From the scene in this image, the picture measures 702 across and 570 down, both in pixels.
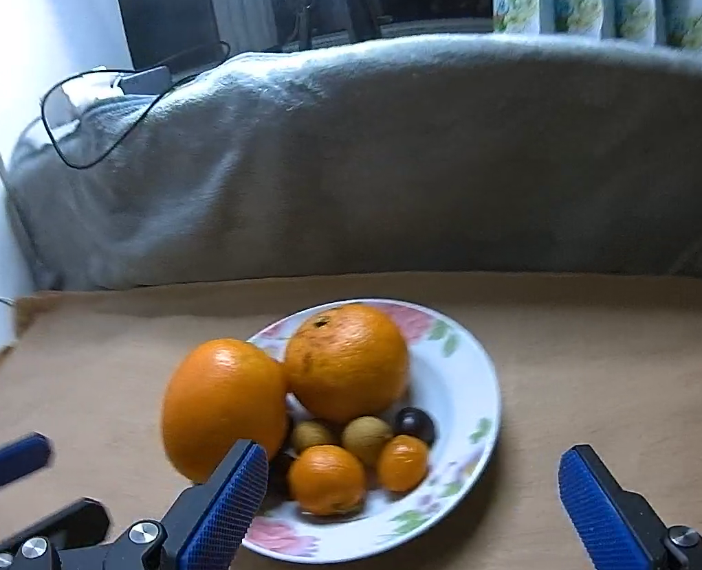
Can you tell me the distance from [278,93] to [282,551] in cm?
27.3

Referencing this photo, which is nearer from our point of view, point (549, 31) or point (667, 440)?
point (667, 440)

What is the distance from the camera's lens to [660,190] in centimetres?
23.2

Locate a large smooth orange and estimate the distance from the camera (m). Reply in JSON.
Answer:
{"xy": [225, 406], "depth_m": 0.181}

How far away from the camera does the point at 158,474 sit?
24.3 cm

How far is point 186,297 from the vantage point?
39.2 centimetres

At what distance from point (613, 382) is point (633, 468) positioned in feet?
0.20

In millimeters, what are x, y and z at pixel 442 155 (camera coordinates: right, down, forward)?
(58, -87, 269)

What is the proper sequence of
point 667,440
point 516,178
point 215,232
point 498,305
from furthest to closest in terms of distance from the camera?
1. point 215,232
2. point 498,305
3. point 516,178
4. point 667,440

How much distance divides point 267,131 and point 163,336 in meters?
0.21

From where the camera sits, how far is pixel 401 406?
24.4cm

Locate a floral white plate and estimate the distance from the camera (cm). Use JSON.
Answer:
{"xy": [463, 375], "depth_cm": 23.0}

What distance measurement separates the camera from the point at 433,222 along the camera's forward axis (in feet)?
0.99

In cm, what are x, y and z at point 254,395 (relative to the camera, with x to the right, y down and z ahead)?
(-4.5, 5.0, 18.8)

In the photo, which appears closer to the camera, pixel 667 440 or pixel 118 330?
pixel 667 440

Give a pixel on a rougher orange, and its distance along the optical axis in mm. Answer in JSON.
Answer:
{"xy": [347, 362], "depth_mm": 214}

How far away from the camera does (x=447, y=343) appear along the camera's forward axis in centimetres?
25.0

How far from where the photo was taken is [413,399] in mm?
244

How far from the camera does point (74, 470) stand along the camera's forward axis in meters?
0.26

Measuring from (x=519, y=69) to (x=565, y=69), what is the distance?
0.03 m
